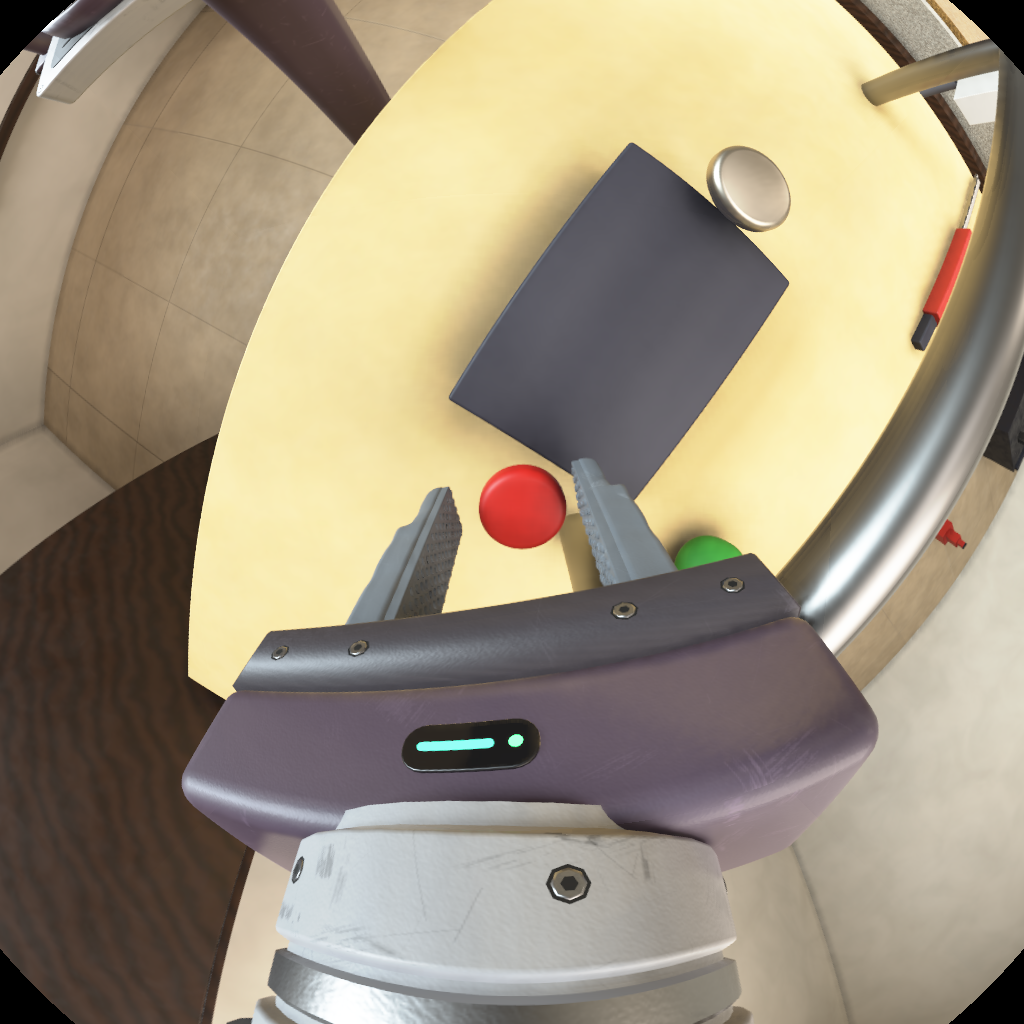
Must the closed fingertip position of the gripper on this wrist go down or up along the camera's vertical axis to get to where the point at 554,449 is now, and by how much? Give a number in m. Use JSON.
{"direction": "up", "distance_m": 0.024}

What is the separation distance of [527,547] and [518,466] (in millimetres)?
38

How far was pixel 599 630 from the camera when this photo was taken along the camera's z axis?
6.4 centimetres

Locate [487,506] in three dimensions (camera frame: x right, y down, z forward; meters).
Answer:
(-0.011, -0.002, 0.178)

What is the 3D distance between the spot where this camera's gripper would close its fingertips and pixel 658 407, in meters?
0.08

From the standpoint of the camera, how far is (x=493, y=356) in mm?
176

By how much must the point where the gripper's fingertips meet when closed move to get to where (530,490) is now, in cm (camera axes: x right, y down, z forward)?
(0.7, -0.2, -1.0)

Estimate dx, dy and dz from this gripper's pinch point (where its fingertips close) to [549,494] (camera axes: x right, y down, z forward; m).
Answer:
(0.015, -0.001, -0.009)

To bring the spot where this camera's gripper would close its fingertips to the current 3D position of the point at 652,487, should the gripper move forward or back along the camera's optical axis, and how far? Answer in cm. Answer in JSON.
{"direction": "forward", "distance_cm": 7.4}

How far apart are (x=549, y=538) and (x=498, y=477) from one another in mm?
37

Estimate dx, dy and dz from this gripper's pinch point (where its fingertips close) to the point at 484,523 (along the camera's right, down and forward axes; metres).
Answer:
(-0.014, 0.012, -0.003)

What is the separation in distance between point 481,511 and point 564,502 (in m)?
0.04

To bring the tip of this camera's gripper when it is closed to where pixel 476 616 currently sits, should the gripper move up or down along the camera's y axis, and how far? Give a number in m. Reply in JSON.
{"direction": "down", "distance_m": 0.027}

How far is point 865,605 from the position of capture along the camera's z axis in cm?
7.4

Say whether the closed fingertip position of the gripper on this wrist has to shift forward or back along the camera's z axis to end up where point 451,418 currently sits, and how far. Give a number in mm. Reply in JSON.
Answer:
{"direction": "forward", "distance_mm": 52}

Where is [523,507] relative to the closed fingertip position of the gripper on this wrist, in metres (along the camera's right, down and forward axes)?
(0.004, 0.005, -0.007)

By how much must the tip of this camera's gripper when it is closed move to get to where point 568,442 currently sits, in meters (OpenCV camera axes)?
(0.026, -0.027, 0.009)

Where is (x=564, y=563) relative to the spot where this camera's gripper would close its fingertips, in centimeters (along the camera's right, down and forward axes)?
(3.6, 4.3, 9.9)

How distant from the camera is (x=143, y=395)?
0.98m

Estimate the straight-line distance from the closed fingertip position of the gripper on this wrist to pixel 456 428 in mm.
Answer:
79
